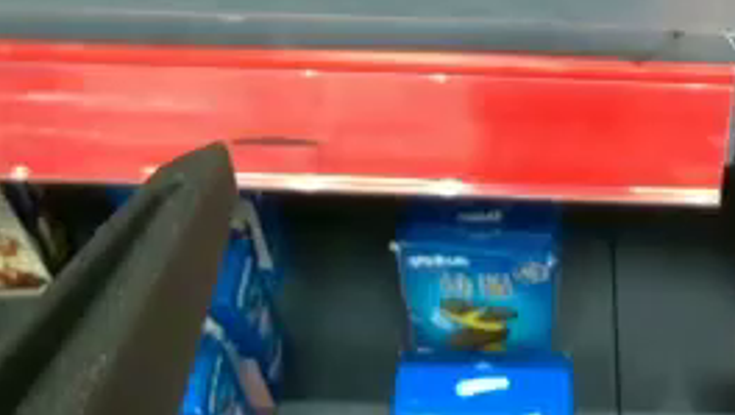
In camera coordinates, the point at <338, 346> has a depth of 64.8 cm.
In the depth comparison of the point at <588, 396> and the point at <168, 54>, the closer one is the point at <168, 54>.
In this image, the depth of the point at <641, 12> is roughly 24.3 cm.
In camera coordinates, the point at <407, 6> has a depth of 25.5 cm.
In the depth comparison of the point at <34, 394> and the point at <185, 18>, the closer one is the point at <34, 394>.
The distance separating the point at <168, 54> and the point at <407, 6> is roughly 6.7 cm.
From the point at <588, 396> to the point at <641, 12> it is 41.4 cm.
